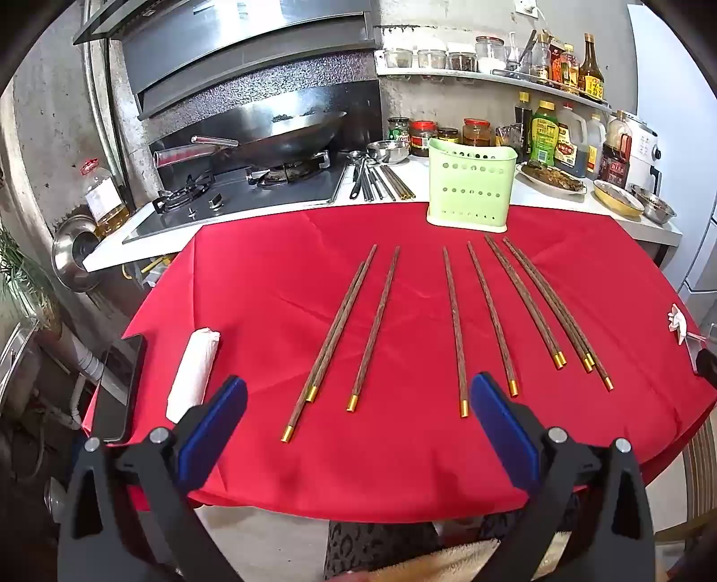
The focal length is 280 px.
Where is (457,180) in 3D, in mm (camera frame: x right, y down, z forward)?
(153, -186, 377)

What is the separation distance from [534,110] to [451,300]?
85.1 cm

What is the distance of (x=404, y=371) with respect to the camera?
0.256 m

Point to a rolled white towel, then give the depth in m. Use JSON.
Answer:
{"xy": [195, 372], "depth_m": 0.245}

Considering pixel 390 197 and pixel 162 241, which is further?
pixel 162 241

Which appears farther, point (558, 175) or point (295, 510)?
point (558, 175)

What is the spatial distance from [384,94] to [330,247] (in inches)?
25.27

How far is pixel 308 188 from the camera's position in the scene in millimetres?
609

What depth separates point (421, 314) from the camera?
1.001ft

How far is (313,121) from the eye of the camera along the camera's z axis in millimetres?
716

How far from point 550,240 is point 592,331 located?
0.205m

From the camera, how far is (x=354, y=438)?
215mm

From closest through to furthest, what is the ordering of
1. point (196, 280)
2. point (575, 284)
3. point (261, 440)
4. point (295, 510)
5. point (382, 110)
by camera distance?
point (295, 510), point (261, 440), point (575, 284), point (196, 280), point (382, 110)

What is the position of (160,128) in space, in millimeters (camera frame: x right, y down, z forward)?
(-789, -694, 724)

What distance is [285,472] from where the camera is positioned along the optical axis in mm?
195

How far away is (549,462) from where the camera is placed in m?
0.051

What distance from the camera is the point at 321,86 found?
67.3cm

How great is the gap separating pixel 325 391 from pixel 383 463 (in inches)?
3.46
